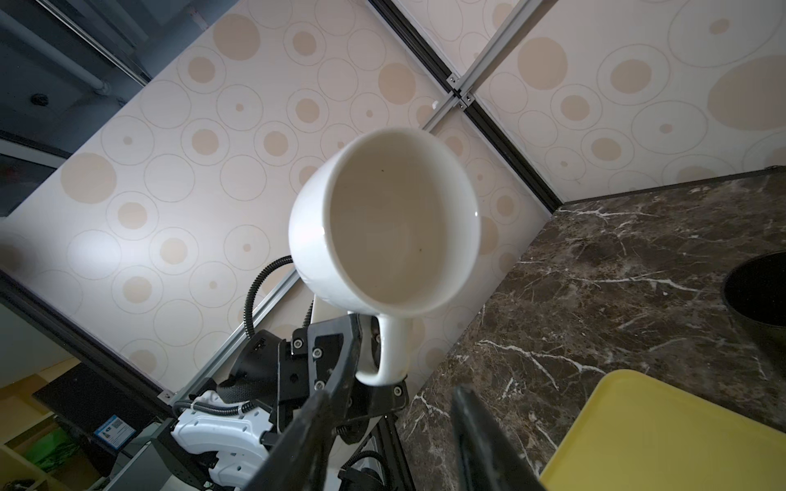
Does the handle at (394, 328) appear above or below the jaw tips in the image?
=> above
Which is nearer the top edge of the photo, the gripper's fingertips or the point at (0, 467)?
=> the gripper's fingertips
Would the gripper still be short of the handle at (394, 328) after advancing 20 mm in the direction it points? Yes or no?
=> yes
